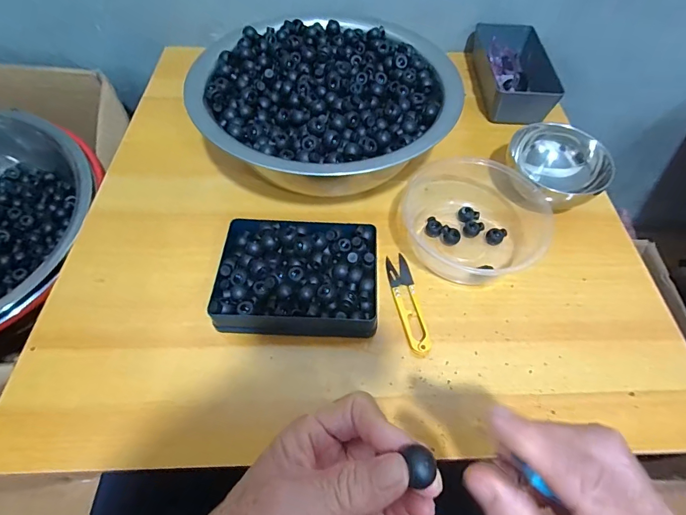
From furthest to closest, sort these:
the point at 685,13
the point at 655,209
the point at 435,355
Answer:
the point at 655,209
the point at 685,13
the point at 435,355

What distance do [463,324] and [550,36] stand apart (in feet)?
1.681

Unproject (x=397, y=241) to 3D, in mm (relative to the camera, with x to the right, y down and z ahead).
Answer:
(59, -18, 417)

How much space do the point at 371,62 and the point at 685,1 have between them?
0.474 meters

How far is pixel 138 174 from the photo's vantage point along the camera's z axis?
466 millimetres

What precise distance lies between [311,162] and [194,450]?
257mm

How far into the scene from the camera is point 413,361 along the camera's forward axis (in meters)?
0.343

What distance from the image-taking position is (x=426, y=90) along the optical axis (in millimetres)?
445

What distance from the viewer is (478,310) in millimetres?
373

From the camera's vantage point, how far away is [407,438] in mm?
187

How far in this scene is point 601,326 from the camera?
363 mm

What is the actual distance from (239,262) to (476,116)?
0.400 m

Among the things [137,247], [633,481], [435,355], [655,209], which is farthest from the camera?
[655,209]

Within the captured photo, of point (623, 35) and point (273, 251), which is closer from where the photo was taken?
point (273, 251)

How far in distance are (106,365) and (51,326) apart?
73 millimetres

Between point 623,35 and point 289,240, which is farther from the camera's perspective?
point 623,35

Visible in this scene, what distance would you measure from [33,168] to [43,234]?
0.144 meters

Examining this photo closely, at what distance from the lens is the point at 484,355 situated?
34.7 cm

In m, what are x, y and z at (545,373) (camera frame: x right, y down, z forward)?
(0.180, 0.103, 0.338)

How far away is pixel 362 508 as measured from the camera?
17.1cm

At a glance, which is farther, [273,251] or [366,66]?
[366,66]

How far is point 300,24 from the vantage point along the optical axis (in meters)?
0.467

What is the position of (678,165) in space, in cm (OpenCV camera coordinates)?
(102.4, -28.3, 113.5)
